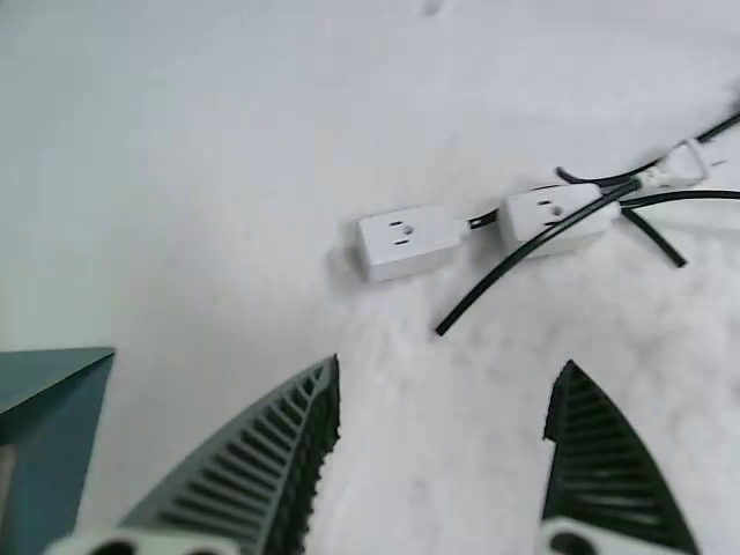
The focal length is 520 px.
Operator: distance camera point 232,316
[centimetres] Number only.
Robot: 24.9
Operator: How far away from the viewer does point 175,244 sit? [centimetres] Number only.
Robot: 26.6
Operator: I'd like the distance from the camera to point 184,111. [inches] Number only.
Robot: 11.5
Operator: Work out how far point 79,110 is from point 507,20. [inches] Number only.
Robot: 9.6
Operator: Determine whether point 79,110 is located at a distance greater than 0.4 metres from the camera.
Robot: nope
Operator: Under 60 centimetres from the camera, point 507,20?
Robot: yep
